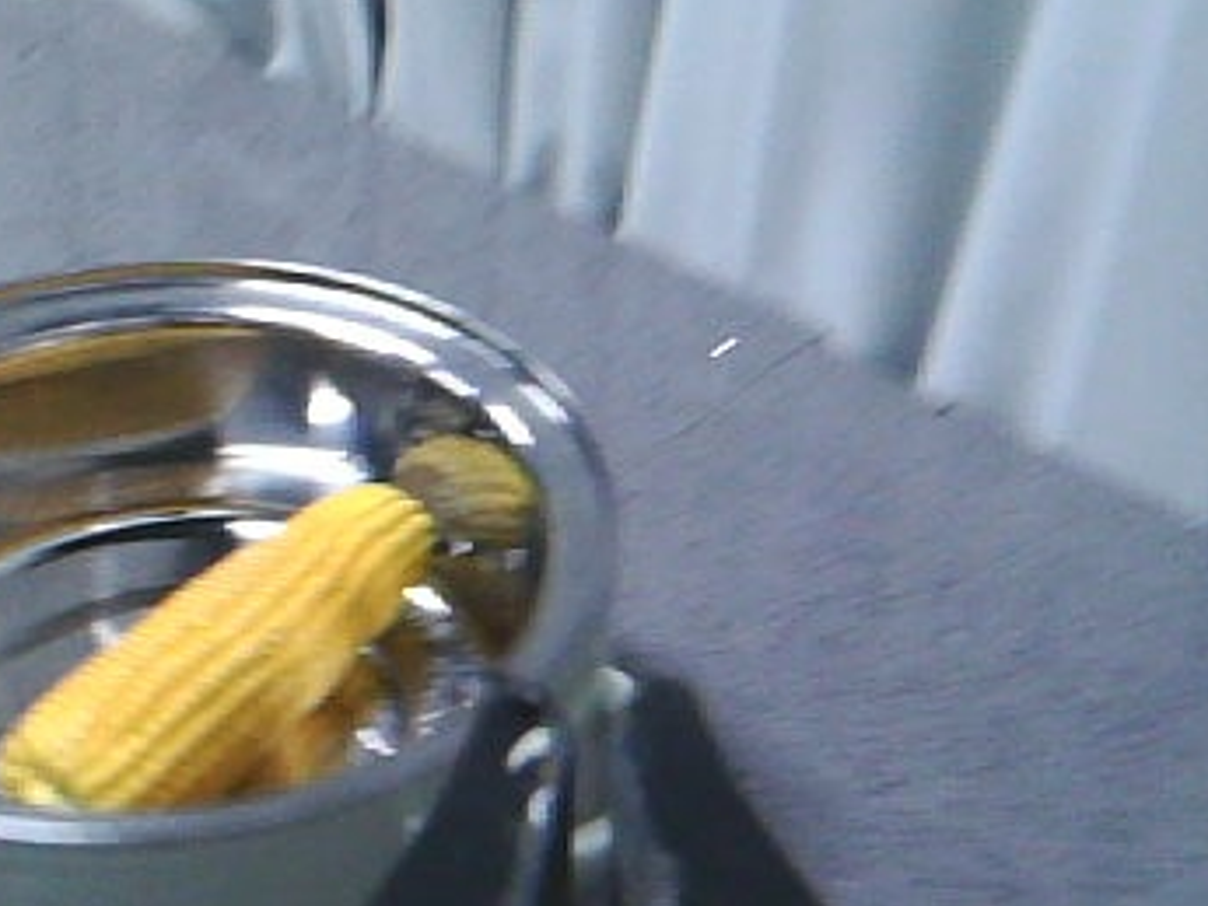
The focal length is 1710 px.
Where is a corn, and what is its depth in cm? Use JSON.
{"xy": [166, 722], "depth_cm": 43.4}
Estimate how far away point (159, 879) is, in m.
0.359
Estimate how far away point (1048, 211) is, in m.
0.715
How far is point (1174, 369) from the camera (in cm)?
69.6
